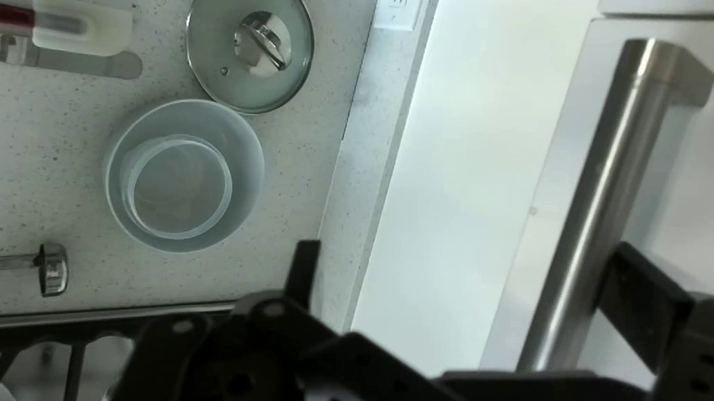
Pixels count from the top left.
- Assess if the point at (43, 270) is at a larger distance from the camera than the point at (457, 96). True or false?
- False.
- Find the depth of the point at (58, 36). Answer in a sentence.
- Relative to the camera, the point at (58, 36) sits at a depth of 0.49 m.
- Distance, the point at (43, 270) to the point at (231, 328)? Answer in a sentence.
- The estimated distance from the point at (231, 328) to the point at (43, 270) is 0.50 m.
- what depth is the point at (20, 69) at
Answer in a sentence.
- The z-distance from the camera to the point at (20, 69) is 0.49 m.
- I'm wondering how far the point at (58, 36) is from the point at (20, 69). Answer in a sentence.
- distance from the point at (20, 69) to the point at (58, 36) is roughly 0.05 m
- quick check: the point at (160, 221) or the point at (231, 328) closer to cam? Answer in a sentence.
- Comparing the point at (160, 221) and the point at (231, 328), the smaller distance from the camera belongs to the point at (231, 328).
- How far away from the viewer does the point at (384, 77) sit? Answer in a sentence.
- Looking through the camera, the point at (384, 77) is about 0.70 m away.
